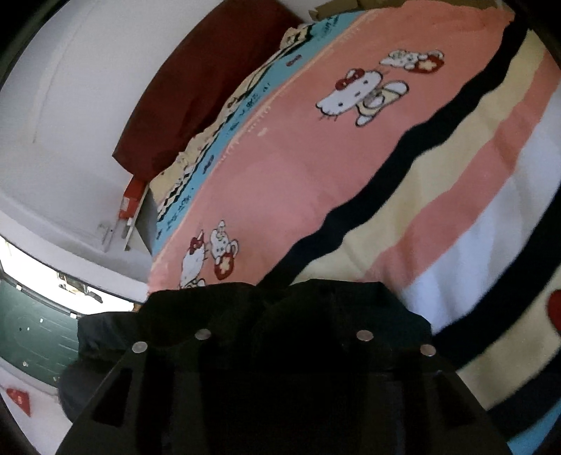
[request] How far do you reckon the point at (111, 210) is from the point at (463, 273) in cm? Use a full sentence.
[reply] The real-world distance between the point at (111, 210) and the point at (463, 273) is approximately 178.4 cm.
[request] dist the point at (361, 304) to the point at (338, 191) in cm? Use a full sentence.
[reply] The point at (361, 304) and the point at (338, 191) sit about 15.4 cm from each other.
[request] By what amount is the point at (338, 191) deeper than the point at (435, 274) in cm? Use a full sentence.
[reply] Taking the point at (435, 274) as the reference, the point at (338, 191) is farther away by 12.3 cm.
[request] Can you tell if the point at (269, 240) is more than 60 cm away from the camera? True or false?
[reply] false
[request] Give the depth of the point at (111, 210) relative to the camera. Answer in cm. Use a full sentence.
[reply] Looking through the camera, the point at (111, 210) is about 120.0 cm away.
[request] How far is the point at (143, 200) to the point at (269, 240) in cm? Use a full sentence.
[reply] The actual distance between the point at (143, 200) and the point at (269, 240) is close to 136.5 cm.
